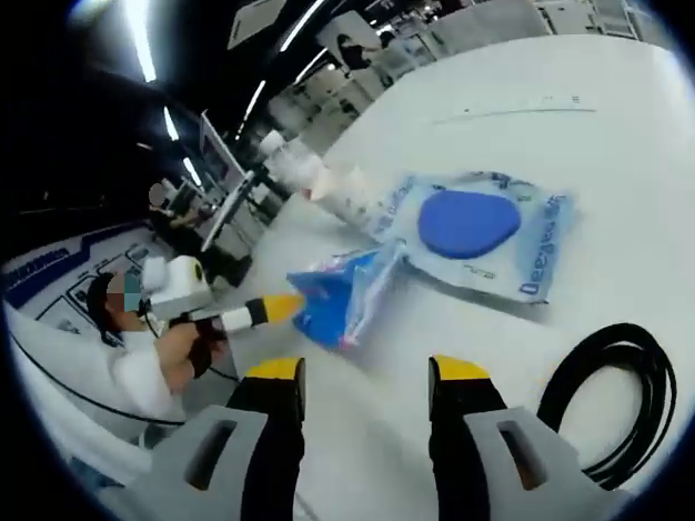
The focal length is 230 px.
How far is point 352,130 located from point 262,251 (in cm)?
48.7

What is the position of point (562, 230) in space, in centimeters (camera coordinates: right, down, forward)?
(14.2, -1.9, 10.6)

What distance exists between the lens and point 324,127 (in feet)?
14.055

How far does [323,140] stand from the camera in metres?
4.233

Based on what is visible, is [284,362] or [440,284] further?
[440,284]

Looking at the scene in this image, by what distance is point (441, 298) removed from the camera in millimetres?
184

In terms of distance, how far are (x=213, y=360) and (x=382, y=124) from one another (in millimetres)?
624

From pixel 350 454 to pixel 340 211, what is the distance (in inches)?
10.27

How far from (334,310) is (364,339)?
41 mm

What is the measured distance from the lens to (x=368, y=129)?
23.29 inches

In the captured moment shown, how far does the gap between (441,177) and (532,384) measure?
0.233 meters

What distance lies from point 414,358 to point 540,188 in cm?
18.4

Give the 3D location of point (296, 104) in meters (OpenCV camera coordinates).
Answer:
(-1.103, -3.220, 4.030)

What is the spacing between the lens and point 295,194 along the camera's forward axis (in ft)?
2.229

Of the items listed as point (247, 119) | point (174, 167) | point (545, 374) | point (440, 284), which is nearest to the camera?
point (545, 374)

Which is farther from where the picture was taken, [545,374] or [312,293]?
[312,293]

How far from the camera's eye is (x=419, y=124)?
1.294 ft

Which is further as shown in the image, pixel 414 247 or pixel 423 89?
pixel 423 89

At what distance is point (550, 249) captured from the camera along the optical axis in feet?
0.366

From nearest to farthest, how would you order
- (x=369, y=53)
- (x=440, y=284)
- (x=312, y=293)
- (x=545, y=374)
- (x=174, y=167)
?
(x=545, y=374), (x=440, y=284), (x=312, y=293), (x=369, y=53), (x=174, y=167)

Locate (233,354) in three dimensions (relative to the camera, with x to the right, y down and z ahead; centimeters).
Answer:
(-23.1, 19.0, 40.5)

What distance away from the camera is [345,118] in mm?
4085

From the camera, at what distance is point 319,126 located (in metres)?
4.307
